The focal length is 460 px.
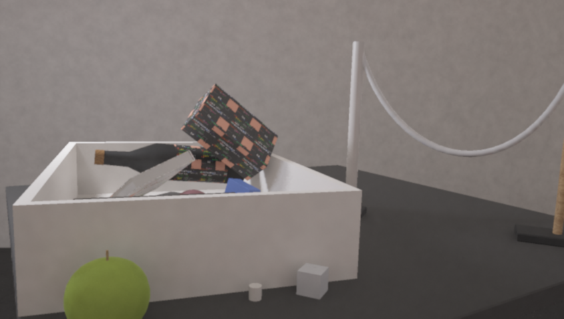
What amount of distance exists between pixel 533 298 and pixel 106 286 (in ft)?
1.699

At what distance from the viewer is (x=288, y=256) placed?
0.582 metres

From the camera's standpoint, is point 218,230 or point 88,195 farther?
point 88,195

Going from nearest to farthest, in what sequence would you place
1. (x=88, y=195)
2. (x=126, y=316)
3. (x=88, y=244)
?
1. (x=126, y=316)
2. (x=88, y=244)
3. (x=88, y=195)

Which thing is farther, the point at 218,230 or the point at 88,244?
the point at 218,230

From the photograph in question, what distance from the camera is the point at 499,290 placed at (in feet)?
1.959

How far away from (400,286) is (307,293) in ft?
0.418

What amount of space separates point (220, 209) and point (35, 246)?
19.7cm

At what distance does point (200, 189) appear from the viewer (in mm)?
1129

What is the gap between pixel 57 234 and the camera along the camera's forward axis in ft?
1.604

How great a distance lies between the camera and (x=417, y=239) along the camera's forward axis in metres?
0.800

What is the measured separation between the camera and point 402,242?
0.782m

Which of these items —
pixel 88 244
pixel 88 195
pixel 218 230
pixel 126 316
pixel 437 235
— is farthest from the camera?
pixel 88 195

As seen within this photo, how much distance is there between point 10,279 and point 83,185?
5.815 ft

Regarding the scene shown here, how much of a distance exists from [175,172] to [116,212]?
0.347 metres

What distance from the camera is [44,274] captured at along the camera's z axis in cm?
49.0

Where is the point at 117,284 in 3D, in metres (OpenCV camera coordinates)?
(-0.153, 0.116, 0.431)

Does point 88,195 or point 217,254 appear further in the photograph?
point 88,195

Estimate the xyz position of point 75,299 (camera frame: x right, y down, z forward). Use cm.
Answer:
(-18.9, 12.8, 42.4)

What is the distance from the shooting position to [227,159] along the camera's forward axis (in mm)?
904

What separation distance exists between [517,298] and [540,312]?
1985mm

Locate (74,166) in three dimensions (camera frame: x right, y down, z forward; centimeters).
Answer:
(-44.0, 1.5, 98.5)

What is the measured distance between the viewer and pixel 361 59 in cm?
89.9
